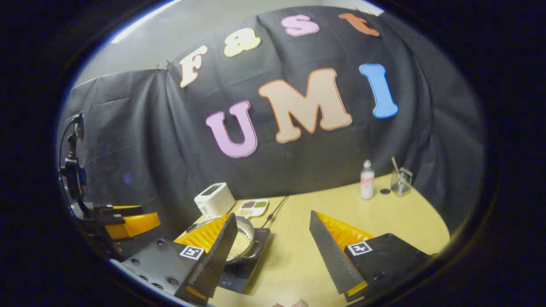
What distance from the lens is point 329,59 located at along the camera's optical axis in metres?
0.517

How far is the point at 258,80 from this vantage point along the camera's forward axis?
633 millimetres

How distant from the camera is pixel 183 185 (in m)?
0.761

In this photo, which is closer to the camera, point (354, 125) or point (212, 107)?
point (354, 125)

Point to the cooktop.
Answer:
(246, 268)

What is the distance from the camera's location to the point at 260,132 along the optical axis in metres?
0.703

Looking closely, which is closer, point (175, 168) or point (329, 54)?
point (329, 54)

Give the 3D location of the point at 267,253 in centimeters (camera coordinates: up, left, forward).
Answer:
(-38.8, 1.8, 37.6)

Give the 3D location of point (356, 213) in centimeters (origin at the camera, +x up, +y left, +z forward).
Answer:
(-26.5, -33.1, 45.0)

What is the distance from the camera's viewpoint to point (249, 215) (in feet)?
2.040

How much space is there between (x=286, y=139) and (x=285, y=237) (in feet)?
1.606

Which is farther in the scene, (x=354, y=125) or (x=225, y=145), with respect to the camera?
(x=225, y=145)

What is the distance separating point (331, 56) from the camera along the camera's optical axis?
0.506 meters

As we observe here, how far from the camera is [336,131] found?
618 millimetres

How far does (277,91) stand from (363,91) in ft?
1.393

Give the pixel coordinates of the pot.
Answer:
(243,241)

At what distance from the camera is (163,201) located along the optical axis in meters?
0.676

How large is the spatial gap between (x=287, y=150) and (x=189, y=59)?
0.979 meters

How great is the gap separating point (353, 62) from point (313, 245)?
2.978 feet
